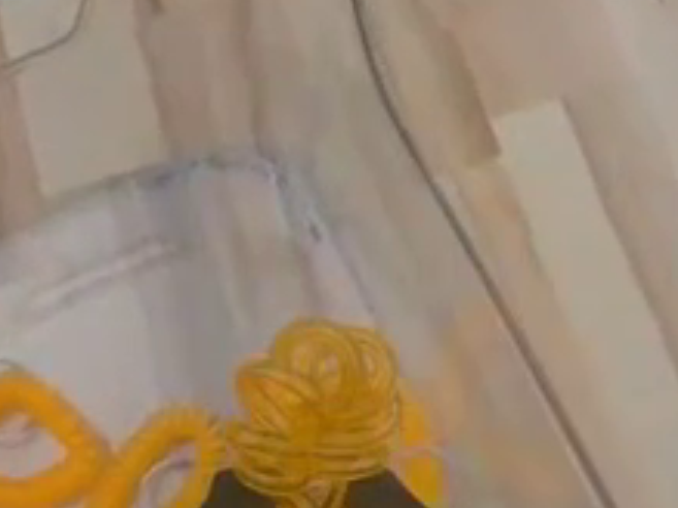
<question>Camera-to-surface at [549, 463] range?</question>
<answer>11.3 in</answer>
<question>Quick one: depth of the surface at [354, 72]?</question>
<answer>12.9 in</answer>
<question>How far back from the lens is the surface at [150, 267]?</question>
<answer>11.9 in</answer>
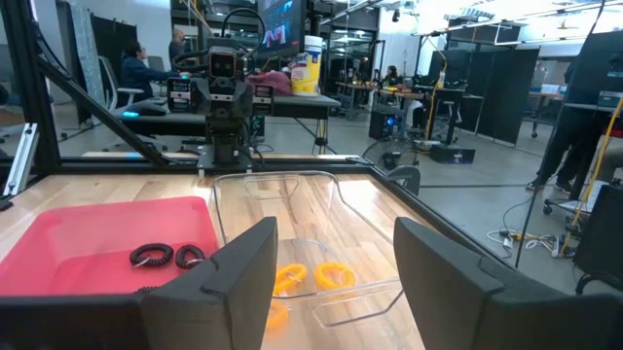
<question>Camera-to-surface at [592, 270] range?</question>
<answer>75.0 in</answer>
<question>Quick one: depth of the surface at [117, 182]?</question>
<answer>25.3 in</answer>
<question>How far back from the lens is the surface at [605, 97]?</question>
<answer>97.1 in</answer>
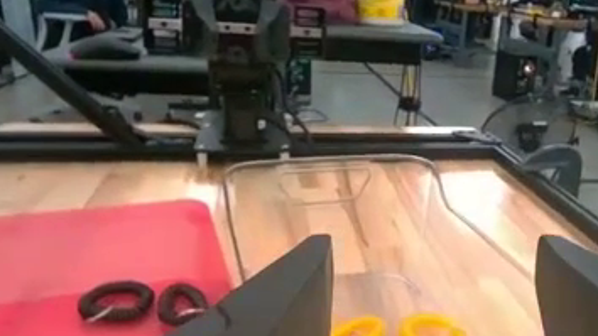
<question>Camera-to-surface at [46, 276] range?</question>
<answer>17.6 in</answer>
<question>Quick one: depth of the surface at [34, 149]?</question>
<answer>29.5 in</answer>
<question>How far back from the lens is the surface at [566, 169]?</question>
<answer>27.6 in</answer>
